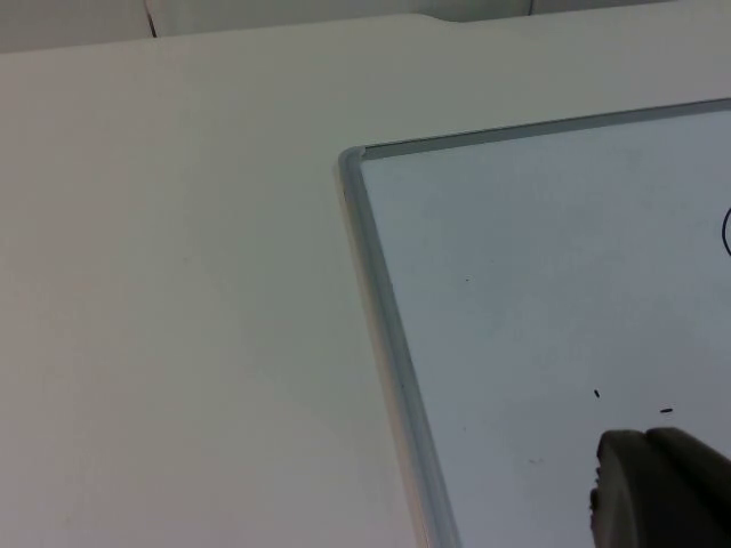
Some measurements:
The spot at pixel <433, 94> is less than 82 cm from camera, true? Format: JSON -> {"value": true}
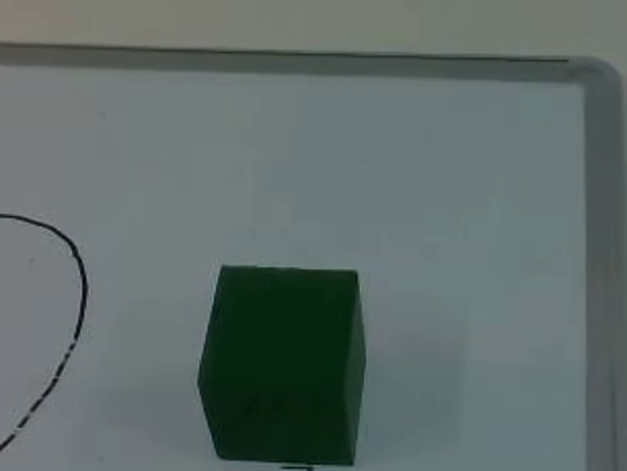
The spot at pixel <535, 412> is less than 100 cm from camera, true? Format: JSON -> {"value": true}
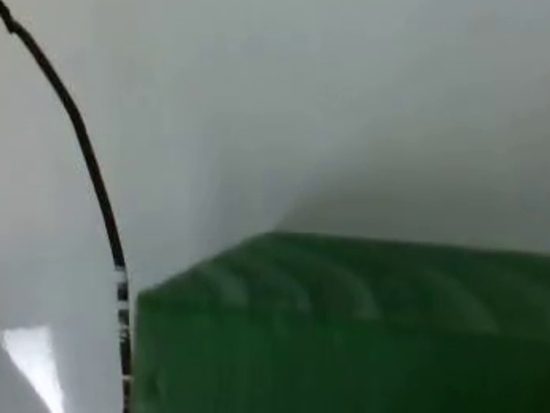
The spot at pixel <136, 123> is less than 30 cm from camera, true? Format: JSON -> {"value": true}
